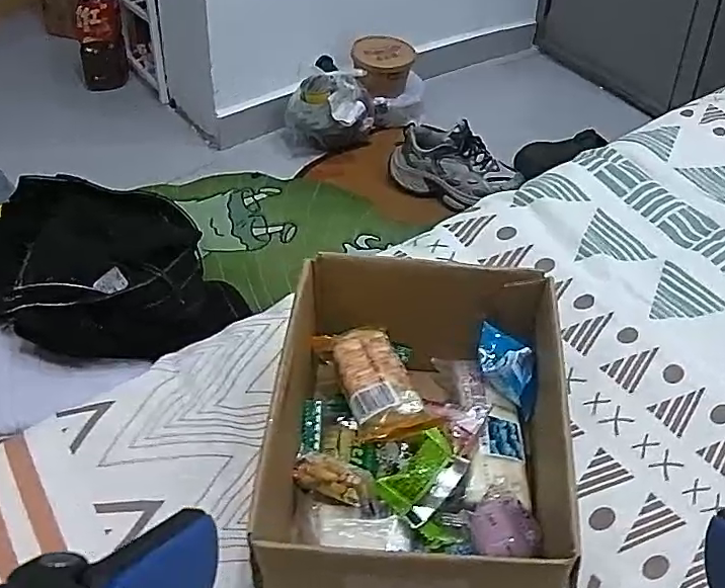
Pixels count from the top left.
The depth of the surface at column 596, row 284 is 572 millimeters.
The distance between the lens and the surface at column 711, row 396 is 484 millimeters.
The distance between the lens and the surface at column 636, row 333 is 531 millimeters.
